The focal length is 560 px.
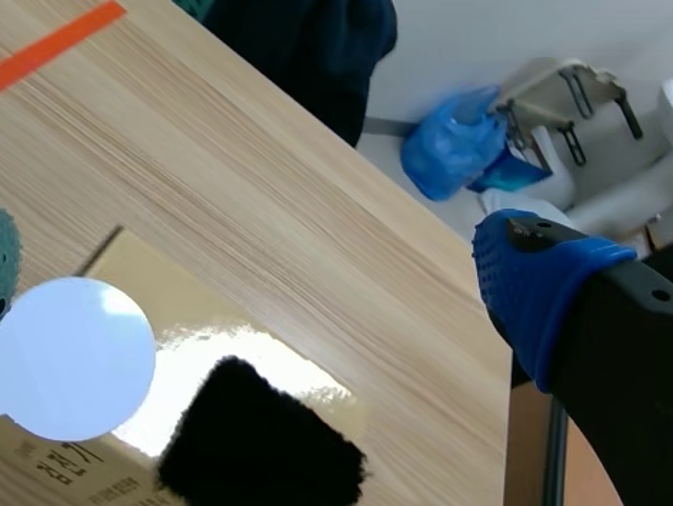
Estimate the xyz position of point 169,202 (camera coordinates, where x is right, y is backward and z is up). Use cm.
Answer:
(-13.4, -44.0, 4.1)

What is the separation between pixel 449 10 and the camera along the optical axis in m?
1.535

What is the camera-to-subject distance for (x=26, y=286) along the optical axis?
13.52 inches

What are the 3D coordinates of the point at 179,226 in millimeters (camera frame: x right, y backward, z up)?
(-124, -435, 21)

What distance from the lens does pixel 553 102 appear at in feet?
6.974

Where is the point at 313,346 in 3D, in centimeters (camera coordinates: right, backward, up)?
(-1.9, -46.0, -7.5)

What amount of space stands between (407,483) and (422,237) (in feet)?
0.852

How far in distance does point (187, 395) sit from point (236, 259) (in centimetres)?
19.8

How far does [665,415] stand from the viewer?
0.074m

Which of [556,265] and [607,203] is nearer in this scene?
[556,265]

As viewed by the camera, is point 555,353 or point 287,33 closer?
point 555,353

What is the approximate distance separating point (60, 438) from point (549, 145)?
2.288 m

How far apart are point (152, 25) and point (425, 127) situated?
1.534 metres

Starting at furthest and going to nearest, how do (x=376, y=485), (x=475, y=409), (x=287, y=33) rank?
(x=287, y=33) → (x=475, y=409) → (x=376, y=485)

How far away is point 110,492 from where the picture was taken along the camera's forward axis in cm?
28.1

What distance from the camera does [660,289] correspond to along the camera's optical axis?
81mm

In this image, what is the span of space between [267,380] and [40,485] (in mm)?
141

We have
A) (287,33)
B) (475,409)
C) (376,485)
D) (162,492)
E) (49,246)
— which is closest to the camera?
(162,492)

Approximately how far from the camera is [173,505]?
0.839 feet

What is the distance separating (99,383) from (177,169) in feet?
0.831

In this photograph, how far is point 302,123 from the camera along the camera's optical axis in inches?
23.19

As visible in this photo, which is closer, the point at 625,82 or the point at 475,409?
the point at 475,409

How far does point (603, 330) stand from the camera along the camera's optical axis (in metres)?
0.085
